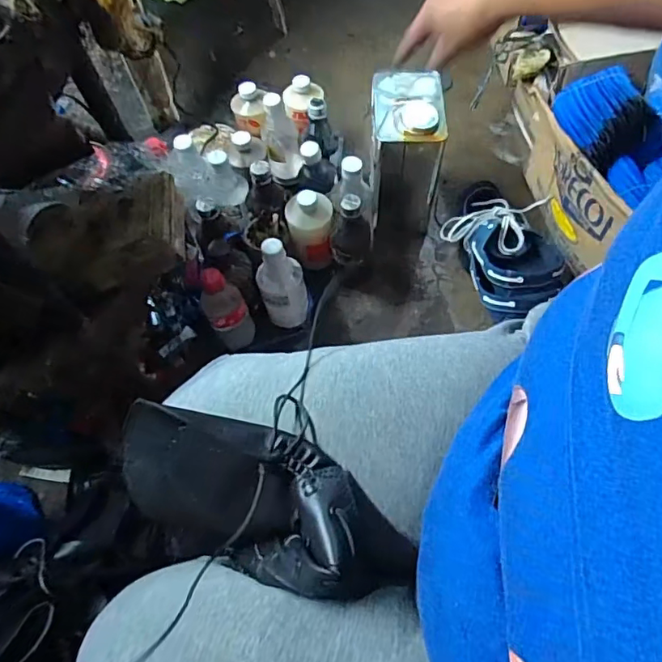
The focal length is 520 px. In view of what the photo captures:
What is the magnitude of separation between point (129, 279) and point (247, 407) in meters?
0.287

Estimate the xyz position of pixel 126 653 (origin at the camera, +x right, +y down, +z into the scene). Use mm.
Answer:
(-114, 180, 314)

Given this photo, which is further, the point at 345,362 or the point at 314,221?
the point at 314,221

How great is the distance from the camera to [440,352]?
1.169ft

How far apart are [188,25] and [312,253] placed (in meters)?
0.773

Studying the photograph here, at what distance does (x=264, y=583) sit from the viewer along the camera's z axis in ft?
1.120

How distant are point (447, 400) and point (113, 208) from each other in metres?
0.422

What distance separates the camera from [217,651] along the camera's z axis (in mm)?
301

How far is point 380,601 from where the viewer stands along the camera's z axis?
1.054 feet

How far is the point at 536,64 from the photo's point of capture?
34.42 inches

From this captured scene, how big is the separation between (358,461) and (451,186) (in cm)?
76.9

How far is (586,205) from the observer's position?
2.469 ft

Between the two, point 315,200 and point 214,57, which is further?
point 214,57

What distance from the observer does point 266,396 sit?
0.353 m

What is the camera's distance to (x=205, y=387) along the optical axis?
375 mm

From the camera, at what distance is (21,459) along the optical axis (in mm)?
761

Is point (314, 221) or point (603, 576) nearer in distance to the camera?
point (603, 576)

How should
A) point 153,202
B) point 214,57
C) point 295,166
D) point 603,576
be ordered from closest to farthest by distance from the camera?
point 603,576, point 153,202, point 295,166, point 214,57

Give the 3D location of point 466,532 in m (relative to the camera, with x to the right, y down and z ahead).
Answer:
(0.067, 0.099, 0.260)

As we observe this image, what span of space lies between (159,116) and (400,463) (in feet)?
3.166

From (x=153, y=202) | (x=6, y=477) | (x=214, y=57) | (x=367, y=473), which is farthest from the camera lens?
(x=214, y=57)

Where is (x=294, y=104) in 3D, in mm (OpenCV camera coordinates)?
(-64, -397, 901)

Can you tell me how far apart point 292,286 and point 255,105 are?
0.370 m
